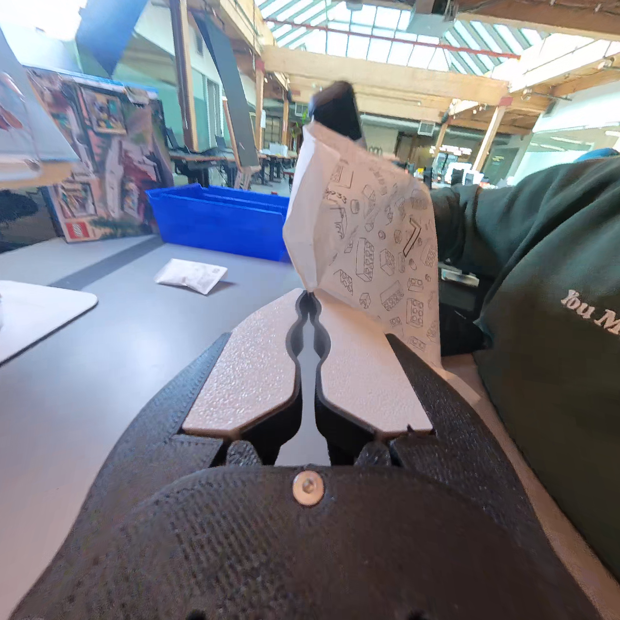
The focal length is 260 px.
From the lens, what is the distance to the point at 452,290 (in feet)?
1.79

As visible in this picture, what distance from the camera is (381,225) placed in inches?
5.04

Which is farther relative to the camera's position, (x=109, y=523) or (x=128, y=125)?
(x=128, y=125)

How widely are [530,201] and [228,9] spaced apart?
7.22 metres

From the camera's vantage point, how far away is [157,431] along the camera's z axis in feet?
0.21

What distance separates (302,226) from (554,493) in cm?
28.6

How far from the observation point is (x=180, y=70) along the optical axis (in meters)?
4.24

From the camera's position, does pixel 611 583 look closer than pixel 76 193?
Yes

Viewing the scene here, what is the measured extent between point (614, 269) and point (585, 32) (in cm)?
585.3

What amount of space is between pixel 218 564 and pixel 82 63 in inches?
35.69

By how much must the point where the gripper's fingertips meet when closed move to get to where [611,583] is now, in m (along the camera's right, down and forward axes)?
(0.192, 0.183, 0.021)

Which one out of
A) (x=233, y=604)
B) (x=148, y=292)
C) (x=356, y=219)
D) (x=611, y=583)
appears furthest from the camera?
(x=148, y=292)

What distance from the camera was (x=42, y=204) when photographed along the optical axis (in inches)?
76.17

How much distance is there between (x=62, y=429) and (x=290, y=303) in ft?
0.75

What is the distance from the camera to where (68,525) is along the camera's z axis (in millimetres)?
157

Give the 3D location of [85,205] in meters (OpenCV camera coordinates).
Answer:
(-0.433, -0.202, 0.501)

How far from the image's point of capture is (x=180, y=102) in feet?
14.56

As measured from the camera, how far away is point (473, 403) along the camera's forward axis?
28.3cm

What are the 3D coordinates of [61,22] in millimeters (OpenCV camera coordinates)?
(-460, -533, 482)

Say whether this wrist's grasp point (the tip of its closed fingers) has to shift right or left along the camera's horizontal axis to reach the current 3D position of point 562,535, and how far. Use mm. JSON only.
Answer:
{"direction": "right", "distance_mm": 180}

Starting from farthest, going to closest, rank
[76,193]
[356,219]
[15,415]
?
[76,193] → [15,415] → [356,219]

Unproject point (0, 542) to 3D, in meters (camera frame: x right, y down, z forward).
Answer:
(-0.175, 0.131, 0.147)

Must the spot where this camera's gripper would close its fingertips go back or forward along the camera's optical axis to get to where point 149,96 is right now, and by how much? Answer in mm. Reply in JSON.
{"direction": "forward", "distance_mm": 363}

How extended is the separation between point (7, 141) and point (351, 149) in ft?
1.18

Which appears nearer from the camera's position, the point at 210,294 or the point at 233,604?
the point at 233,604

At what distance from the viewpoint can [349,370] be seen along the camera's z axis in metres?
0.08

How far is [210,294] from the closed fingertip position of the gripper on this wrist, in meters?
0.31
